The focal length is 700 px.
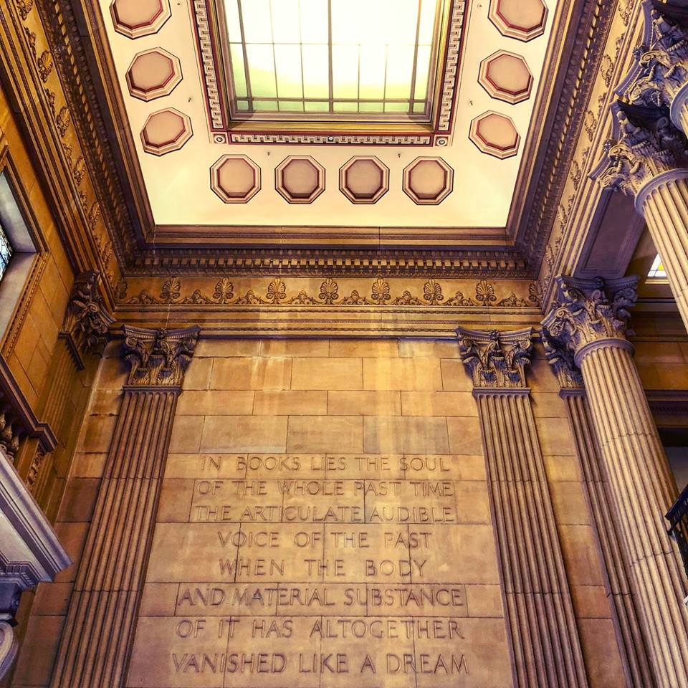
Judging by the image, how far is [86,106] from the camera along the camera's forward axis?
9383 millimetres

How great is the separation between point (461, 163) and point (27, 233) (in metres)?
6.88

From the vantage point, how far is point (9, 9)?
746 cm

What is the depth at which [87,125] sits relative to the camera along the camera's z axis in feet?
31.3

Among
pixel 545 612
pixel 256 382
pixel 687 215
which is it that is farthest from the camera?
pixel 256 382

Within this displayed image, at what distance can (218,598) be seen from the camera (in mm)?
8305

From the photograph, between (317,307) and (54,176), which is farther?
(317,307)

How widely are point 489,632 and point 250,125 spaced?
8316mm

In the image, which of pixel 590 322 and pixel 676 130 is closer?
pixel 676 130

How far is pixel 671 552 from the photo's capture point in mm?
7254

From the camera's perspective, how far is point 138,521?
883cm

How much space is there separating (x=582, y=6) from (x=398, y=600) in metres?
7.37

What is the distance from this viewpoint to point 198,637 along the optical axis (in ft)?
26.3

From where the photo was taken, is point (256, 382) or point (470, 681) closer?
point (470, 681)

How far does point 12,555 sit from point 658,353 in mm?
8829

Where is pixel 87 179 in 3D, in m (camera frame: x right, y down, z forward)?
(-3.57, -2.29, 9.80)

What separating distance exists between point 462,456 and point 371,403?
1466 millimetres

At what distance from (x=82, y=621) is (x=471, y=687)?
14.5 feet

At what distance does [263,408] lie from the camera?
32.7 feet

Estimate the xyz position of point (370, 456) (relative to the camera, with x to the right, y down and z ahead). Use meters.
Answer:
(0.35, 1.52, 9.47)

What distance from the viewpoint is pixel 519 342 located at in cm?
1050

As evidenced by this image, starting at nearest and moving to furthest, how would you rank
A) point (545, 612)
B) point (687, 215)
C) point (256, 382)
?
point (687, 215) < point (545, 612) < point (256, 382)

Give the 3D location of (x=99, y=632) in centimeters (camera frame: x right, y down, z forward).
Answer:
(-276, 326, 798)
